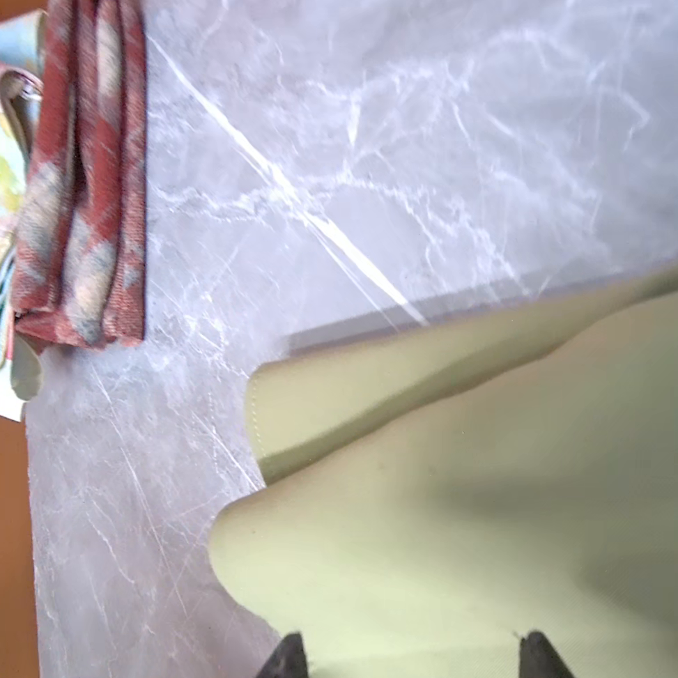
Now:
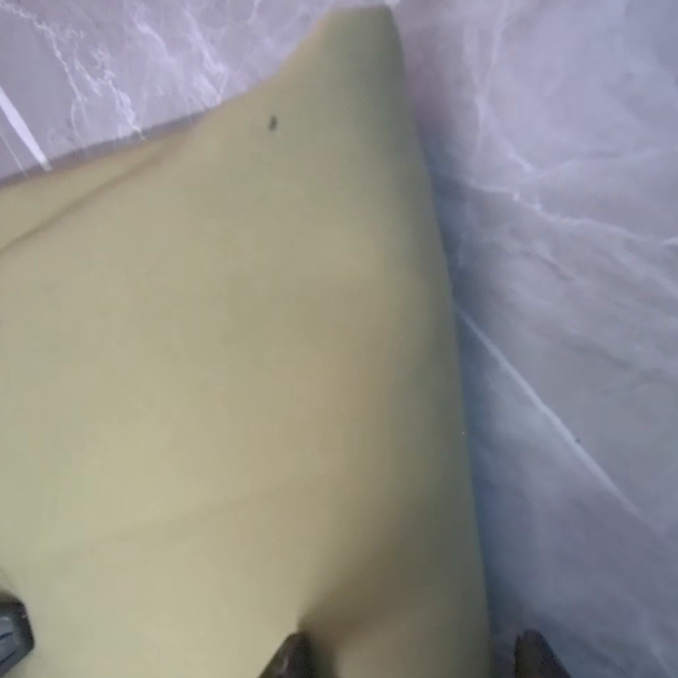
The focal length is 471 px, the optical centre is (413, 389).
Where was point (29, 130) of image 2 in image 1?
[382, 274]
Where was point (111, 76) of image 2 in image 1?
[467, 219]
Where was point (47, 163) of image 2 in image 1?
[402, 297]
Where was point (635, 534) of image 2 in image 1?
out of view
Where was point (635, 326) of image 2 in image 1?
out of view
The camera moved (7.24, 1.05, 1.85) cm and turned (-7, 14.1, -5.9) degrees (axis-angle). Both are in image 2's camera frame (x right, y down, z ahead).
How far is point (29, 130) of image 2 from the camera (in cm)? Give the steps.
In image 1: (382, 274)
Lens distortion: small, but non-square pixels can throw off triangulation
Estimated depth ≈ 14.9 cm
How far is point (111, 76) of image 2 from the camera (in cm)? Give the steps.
In image 1: (467, 219)
Lens distortion: small, but non-square pixels can throw off triangulation
Estimated depth ≈ 13.4 cm
